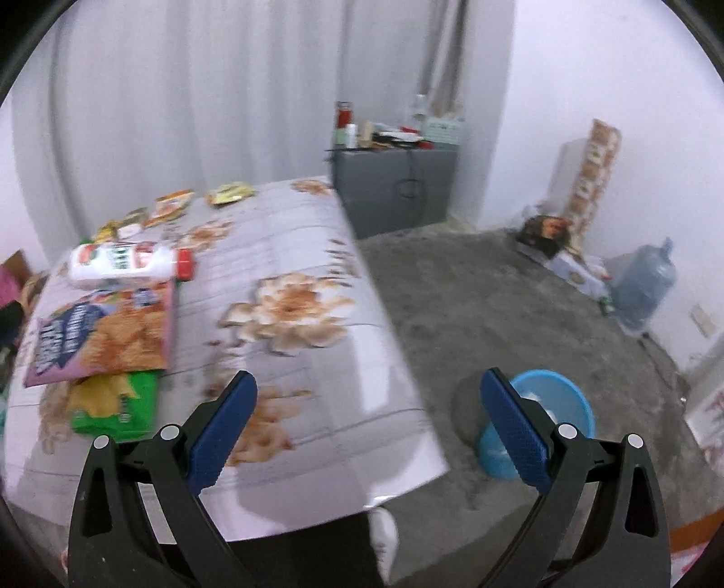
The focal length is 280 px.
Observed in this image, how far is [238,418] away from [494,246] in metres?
1.40

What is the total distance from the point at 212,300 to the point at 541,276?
1.33 metres

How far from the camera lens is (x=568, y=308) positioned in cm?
99.1

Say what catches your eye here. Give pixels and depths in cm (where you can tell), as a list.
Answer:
- blue bin [561,407]: 53.4 cm
- grey cabinet [394,186]: 112.4 cm
- large water jug [643,285]
- white curtain [204,91]
- grey floor [475,294]: 100.8 cm

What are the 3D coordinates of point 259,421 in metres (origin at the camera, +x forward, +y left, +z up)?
(0.182, 0.080, -0.086)

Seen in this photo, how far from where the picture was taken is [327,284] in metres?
0.29

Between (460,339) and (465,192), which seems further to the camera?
(465,192)

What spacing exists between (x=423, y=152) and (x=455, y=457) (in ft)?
3.75

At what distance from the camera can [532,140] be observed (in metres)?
1.06

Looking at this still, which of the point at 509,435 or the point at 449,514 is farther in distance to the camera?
the point at 449,514

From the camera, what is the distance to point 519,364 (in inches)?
31.15

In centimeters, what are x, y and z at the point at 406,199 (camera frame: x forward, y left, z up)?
(119.9, -17.4, 48.5)

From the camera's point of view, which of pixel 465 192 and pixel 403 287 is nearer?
pixel 403 287

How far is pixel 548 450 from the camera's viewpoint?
0.06 m

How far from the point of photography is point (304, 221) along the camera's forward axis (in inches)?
14.91

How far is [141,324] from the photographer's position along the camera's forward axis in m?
0.19

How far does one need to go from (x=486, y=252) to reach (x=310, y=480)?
1278 mm

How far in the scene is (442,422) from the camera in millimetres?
658
